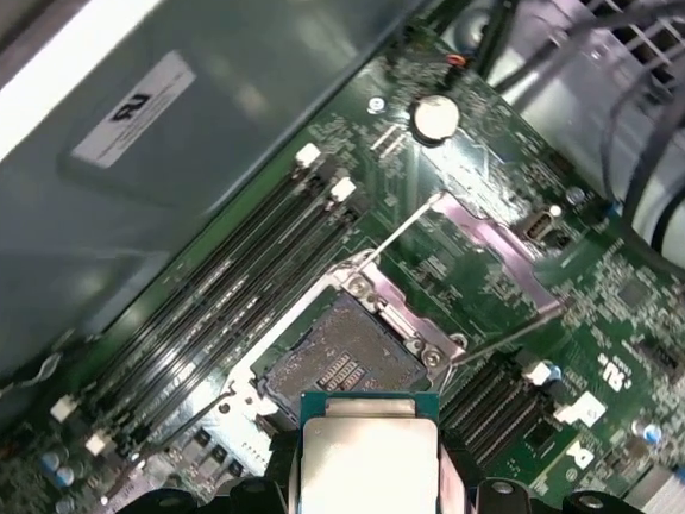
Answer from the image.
**I want to know how far the point at 221,70 is from the bare socket at 338,363.
a. 13.5 centimetres
b. 5.0 centimetres
c. 8.2 centimetres**
a

**How far does the point at 137,394 lie from the point of view of this shot?
a. 140.1 centimetres
b. 20.9 centimetres
c. 74.2 centimetres
d. 39.3 centimetres**
b

**Of the two, the bare socket at 338,363 and the cpu at 368,480, which one is farther back?
a. the cpu
b. the bare socket**
b

**Taking depth into account, what's the distance between the point at 187,138 and the cpu at 368,480?
a. 11.7 centimetres
b. 6.5 centimetres**
a

**Please determine whether the point at 566,472 is closer to the camera than the point at 221,70.
a. No
b. Yes**
a

**Find how much deeper the point at 418,29 is than the point at 187,138 in this image.
a. 1.7 centimetres
b. 0.8 centimetres
c. 7.8 centimetres
d. 3.6 centimetres**
c

**From the point at 418,29, how far is the point at 293,432?
a. 55.6 centimetres
b. 31.4 centimetres
c. 17.7 centimetres**
c

